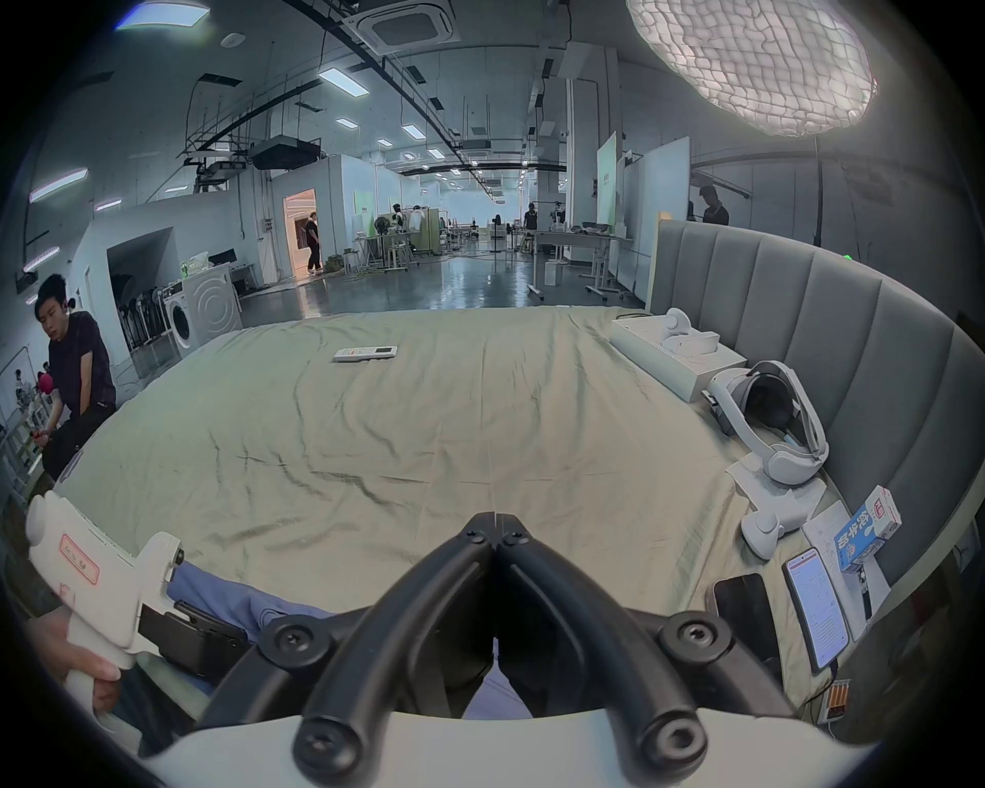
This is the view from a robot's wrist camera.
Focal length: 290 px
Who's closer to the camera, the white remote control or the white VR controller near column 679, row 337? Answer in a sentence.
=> The white VR controller is nearer.
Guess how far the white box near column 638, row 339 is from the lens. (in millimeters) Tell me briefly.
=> Looks like 589 millimetres.
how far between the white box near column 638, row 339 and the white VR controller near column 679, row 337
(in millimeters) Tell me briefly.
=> Roughly 94 millimetres.
